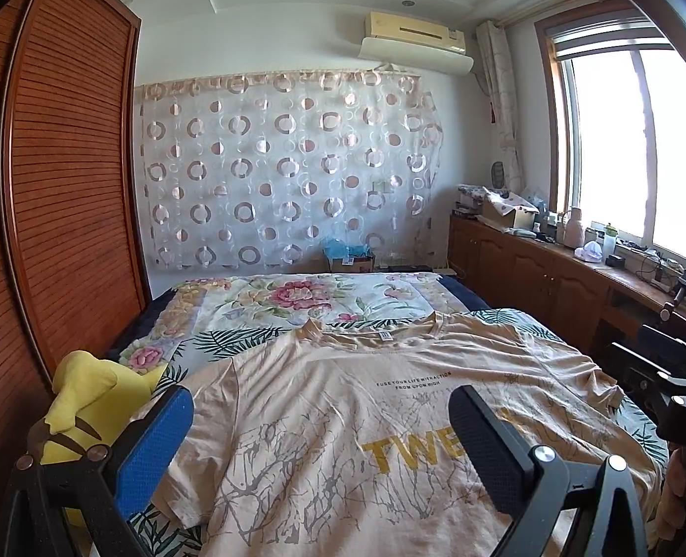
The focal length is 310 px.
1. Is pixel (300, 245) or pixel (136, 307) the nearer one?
pixel (136, 307)
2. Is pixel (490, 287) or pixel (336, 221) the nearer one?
pixel (490, 287)
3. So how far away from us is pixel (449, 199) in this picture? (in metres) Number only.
2.25
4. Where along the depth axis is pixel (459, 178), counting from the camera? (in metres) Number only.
2.21
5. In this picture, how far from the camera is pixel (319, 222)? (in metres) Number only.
2.14
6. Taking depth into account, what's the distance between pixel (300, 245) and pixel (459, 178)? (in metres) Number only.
1.34
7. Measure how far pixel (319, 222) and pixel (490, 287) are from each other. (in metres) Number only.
1.25
